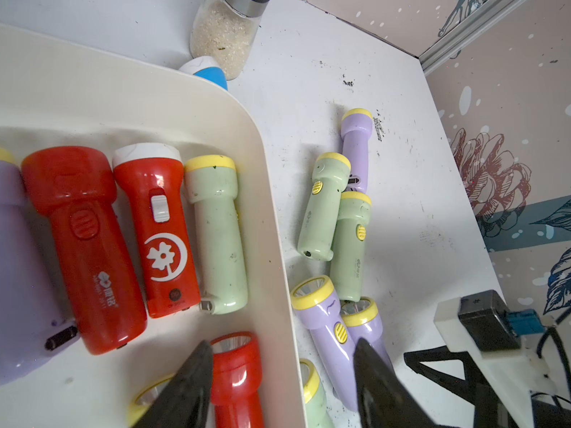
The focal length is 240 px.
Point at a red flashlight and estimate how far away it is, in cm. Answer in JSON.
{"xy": [68, 176], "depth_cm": 14.7}
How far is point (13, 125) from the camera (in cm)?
17.0
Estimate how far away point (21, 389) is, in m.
0.143
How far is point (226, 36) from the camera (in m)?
0.238
